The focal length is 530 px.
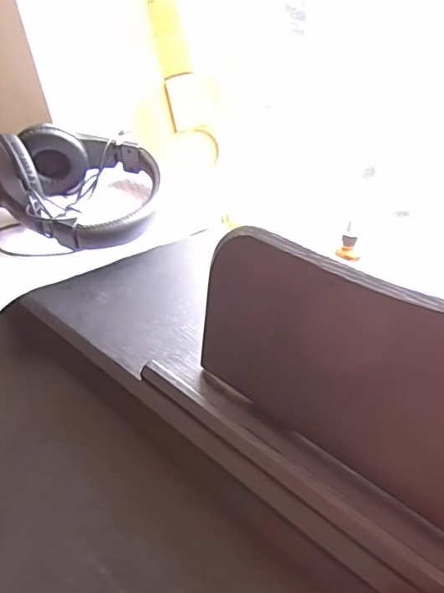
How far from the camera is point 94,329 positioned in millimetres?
461

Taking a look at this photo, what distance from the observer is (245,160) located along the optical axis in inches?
27.33

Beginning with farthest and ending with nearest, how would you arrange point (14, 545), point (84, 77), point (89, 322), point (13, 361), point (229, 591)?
point (84, 77) > point (13, 361) > point (89, 322) > point (14, 545) > point (229, 591)

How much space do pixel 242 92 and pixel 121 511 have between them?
0.501m

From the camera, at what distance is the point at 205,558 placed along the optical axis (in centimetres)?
36.8

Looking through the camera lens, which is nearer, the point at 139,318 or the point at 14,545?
the point at 14,545

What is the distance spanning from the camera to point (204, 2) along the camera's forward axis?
2.140 feet

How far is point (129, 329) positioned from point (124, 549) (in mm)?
179

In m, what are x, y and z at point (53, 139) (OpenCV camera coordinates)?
(-0.192, -0.175, 0.616)

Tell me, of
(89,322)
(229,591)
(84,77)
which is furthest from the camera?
(84,77)

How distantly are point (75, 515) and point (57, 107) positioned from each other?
530mm

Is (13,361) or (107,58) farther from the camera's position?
(107,58)

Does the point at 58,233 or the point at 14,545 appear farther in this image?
the point at 58,233

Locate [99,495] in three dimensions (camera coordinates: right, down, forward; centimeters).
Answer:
(-10.1, 16.4, 42.3)

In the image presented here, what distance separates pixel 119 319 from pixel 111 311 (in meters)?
0.015

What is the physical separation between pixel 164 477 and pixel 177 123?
434 mm

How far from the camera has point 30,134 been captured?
59.7 cm

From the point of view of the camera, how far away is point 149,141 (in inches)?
26.26

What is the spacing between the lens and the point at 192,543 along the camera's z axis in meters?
0.382

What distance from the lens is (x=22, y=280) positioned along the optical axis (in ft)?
1.831

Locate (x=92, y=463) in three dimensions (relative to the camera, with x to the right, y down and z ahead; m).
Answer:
(-0.112, 0.144, 0.446)

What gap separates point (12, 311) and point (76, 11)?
16.25 inches

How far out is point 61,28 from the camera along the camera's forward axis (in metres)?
0.692
